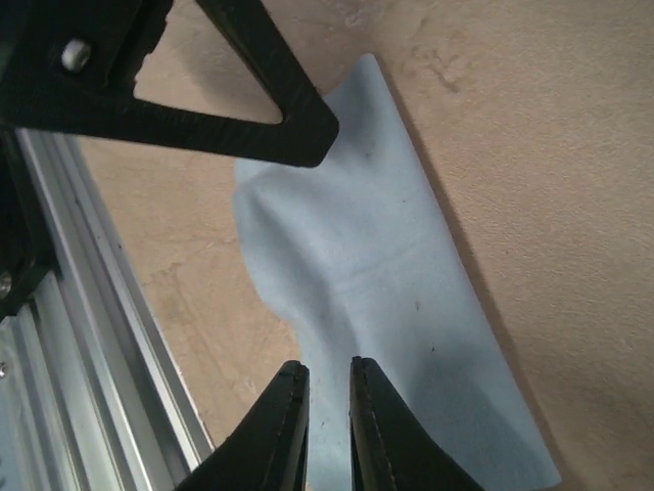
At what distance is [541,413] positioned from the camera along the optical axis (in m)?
0.103

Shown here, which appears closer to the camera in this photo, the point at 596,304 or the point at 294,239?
the point at 596,304

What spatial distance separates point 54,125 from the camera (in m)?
0.084

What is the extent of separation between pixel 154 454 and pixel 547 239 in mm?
173

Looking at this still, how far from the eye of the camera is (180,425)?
6.53 inches

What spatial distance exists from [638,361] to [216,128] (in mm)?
117

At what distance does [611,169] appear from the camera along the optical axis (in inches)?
4.03

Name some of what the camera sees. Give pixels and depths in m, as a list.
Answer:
- cloth (353, 235): 0.135 m

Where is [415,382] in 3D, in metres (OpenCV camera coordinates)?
(0.026, 0.040, 0.116)

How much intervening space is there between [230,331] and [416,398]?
0.077 m

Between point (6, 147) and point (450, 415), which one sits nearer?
point (450, 415)

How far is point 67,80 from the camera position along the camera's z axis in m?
0.082

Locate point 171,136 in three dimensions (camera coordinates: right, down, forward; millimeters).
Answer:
(-38, -26, 97)

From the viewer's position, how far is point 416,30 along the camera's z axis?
0.135 metres

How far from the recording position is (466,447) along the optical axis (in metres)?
0.107

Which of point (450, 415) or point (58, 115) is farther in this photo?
point (450, 415)

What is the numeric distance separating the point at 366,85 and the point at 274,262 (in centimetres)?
7.2

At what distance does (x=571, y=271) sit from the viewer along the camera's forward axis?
0.340 ft
